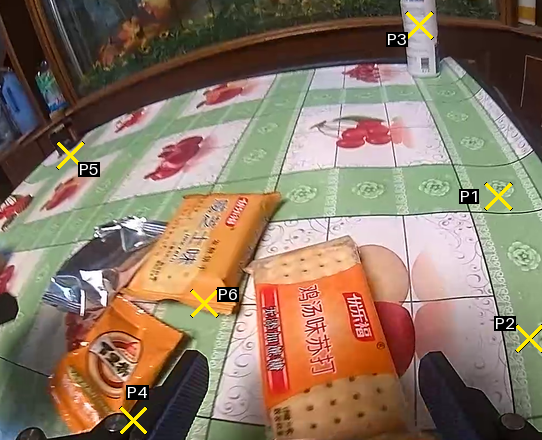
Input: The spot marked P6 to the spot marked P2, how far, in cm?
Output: 17.3
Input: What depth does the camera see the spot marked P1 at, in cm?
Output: 19.6
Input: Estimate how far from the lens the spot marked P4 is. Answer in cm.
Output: 7.1
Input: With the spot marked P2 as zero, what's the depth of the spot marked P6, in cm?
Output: 5.7
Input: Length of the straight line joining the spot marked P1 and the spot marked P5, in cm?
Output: 67.3
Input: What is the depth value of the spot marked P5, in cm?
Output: 56.1
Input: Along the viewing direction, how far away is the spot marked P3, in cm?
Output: 34.5
